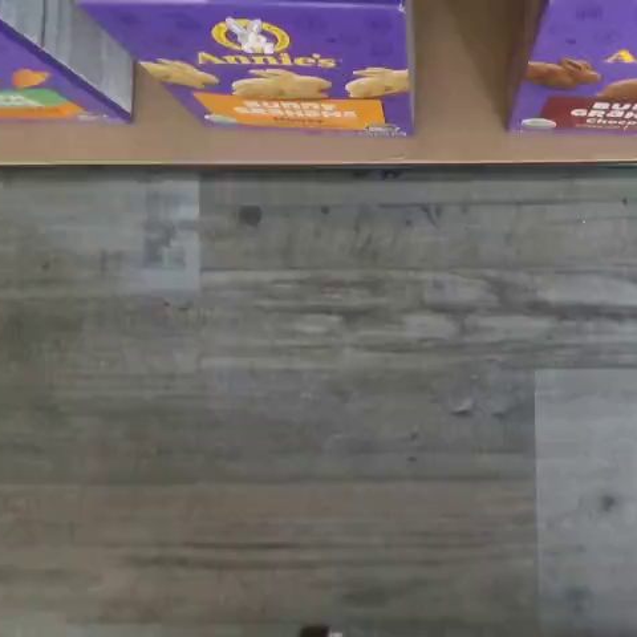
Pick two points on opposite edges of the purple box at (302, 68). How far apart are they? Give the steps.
Real size ≈ 13.5 cm
Endpoints: (146, 68), (412, 68)
Size in the image = 412 - 146 = 266 px
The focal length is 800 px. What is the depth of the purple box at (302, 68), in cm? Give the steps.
Depth = focal length * real size / size in the image = 800 * 13.5 / 266 = 40.6 cm
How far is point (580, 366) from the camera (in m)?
0.582
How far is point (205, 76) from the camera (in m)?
0.412
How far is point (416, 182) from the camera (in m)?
0.592
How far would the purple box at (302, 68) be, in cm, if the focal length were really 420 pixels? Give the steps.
Depth = focal length * real size / size in the image = 420 * 13.5 / 266 = 21.3 cm
